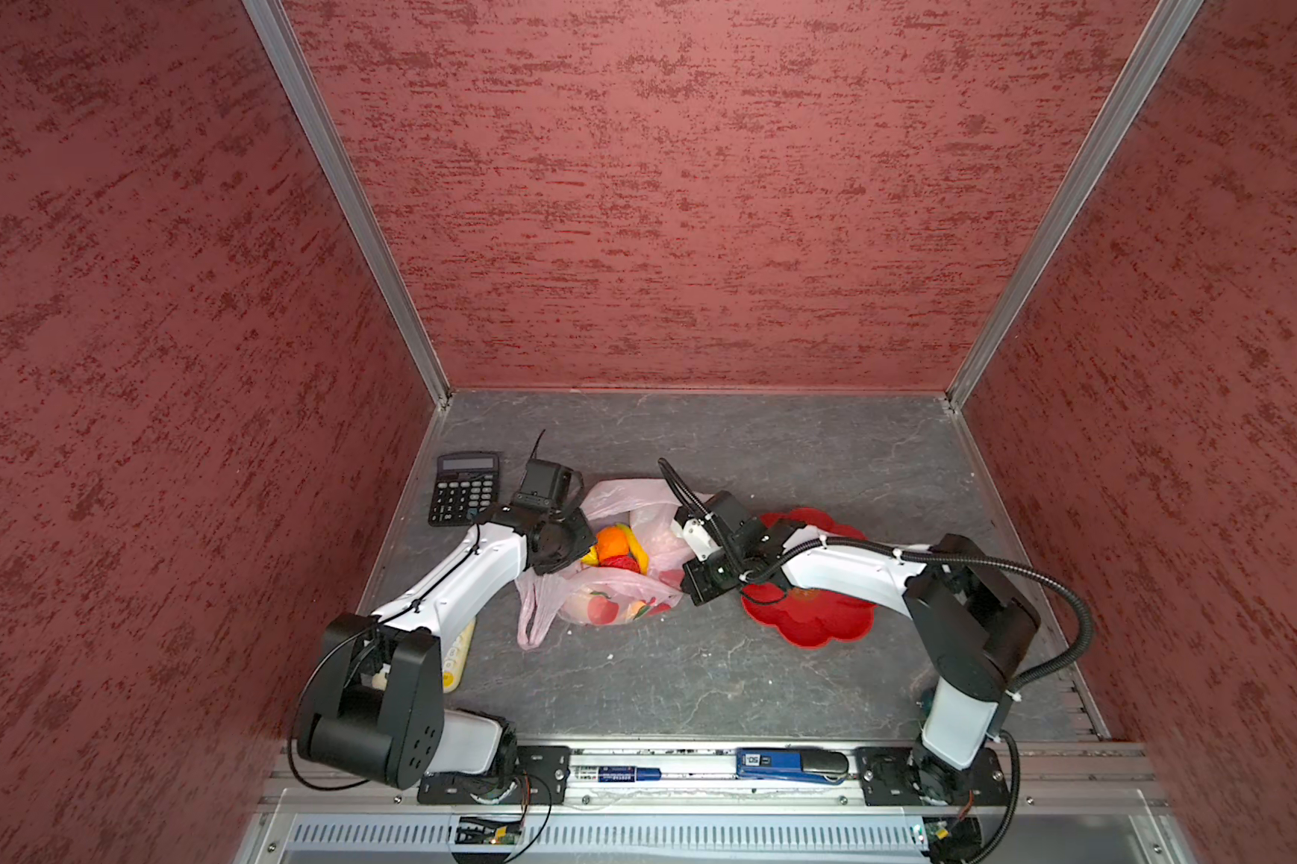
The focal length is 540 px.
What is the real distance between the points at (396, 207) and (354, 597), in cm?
68.8
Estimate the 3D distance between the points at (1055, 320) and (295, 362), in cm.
126.1
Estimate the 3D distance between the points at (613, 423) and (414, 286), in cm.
47.5
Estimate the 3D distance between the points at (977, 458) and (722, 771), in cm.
85.8
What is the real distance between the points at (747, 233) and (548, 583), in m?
0.686
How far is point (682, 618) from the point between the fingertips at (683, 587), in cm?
5.4
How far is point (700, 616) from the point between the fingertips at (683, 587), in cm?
6.0
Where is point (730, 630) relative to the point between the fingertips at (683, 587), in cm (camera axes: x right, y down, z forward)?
7.8, 7.0, -0.2
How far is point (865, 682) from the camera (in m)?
0.845
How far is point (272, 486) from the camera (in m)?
0.753
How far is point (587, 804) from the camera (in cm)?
73.4
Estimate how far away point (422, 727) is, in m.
0.444
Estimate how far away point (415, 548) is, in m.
0.987
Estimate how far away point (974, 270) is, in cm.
103.0
